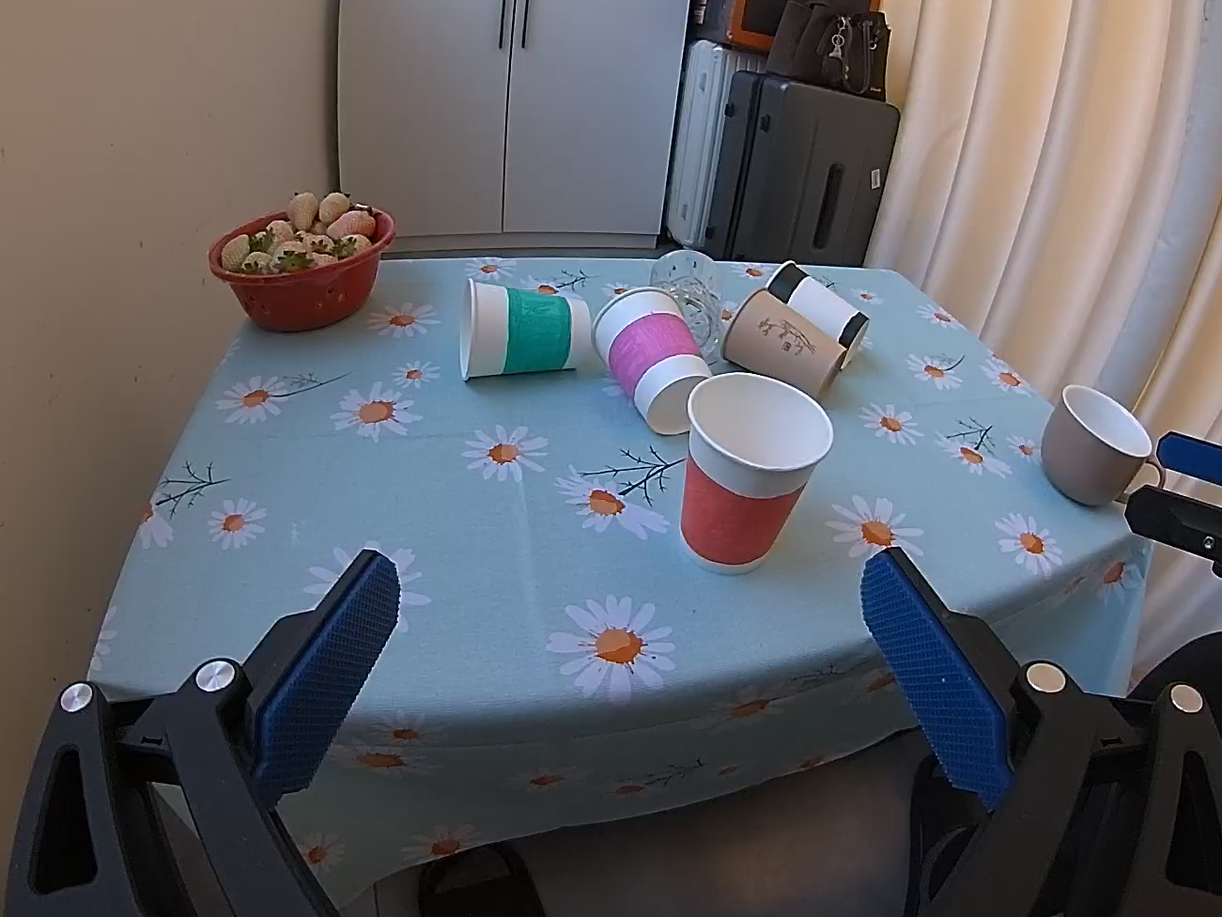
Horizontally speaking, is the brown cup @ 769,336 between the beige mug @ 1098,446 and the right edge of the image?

no

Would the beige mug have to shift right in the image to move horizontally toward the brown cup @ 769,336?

no

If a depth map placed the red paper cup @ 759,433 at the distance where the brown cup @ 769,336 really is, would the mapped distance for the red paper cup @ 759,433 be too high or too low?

too high

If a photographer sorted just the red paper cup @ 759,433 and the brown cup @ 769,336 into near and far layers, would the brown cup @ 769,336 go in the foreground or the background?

the background

